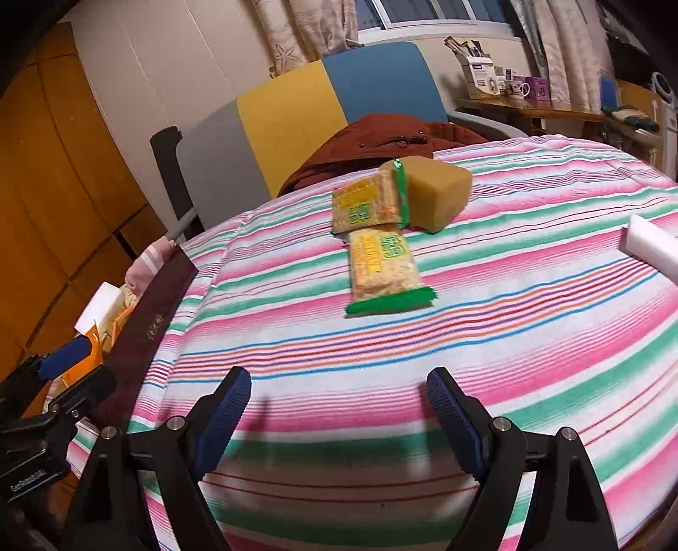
For my depth test, please say which of the spot at pixel (400, 425) and the tan sponge at (439, 193) is the farther object. the tan sponge at (439, 193)
Please report the distance between the lens and the spot at pixel (479, 206). around 23.7 cm
Camera distance of the spot at pixel (455, 193)? around 21.3 cm
depth check: the spot at pixel (410, 507) beyond the spot at pixel (270, 120)? Write 1 for yes and 0 for no. 0
the depth at the spot at pixel (209, 171)? around 92.2 cm
Estimate how far from the lens the spot at pixel (188, 231) is. around 109.9 cm
